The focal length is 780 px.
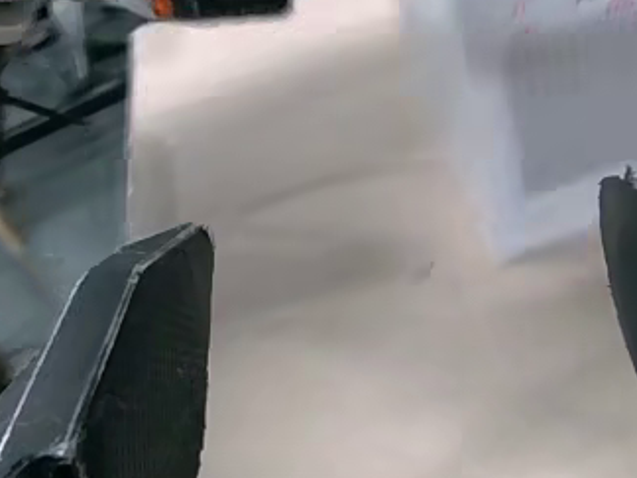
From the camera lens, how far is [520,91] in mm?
312

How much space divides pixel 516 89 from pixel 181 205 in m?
0.23

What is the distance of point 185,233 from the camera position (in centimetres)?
9.3

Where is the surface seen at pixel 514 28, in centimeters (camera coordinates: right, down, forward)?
(7.6, -8.2, 29.4)

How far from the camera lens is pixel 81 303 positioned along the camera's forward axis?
0.07 m

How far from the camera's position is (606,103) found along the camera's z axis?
32.0cm

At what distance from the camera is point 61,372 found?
6.6 centimetres

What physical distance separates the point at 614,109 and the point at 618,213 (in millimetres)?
247

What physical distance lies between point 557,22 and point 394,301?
14.6 cm

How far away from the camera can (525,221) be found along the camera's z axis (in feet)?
1.14

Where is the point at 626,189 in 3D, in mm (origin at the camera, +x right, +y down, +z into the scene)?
(38, -6, 94)

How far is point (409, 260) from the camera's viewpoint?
15.14 inches

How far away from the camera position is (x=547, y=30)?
0.30 metres

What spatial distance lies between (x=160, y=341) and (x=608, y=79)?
281 millimetres

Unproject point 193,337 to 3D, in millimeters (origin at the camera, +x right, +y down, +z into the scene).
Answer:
(-14, 11, 89)

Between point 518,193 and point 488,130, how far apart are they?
0.116 ft

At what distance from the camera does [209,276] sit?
101 millimetres
